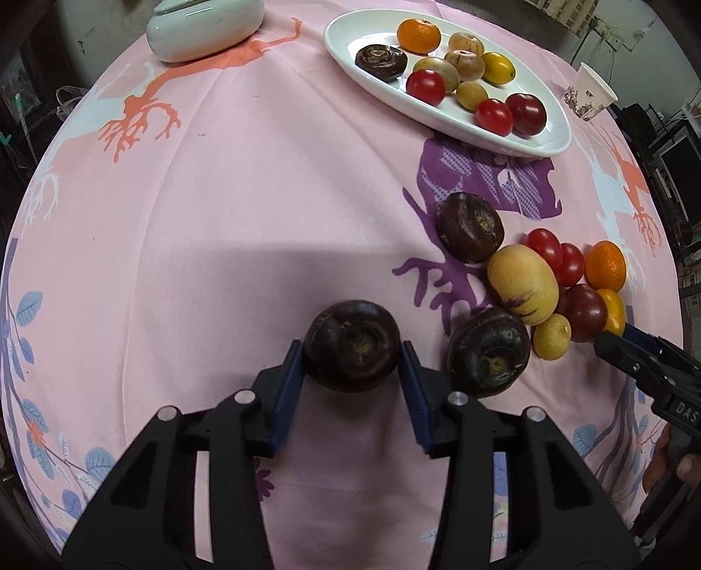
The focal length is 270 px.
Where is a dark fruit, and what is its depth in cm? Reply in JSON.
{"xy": [351, 343], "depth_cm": 10.7}
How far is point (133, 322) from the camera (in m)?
0.111
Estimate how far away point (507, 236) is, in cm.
15.6
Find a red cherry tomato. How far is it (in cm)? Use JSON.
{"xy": [493, 115], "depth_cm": 15.4}
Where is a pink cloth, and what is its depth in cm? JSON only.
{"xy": [203, 204], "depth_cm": 13.4}
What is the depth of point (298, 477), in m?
0.104
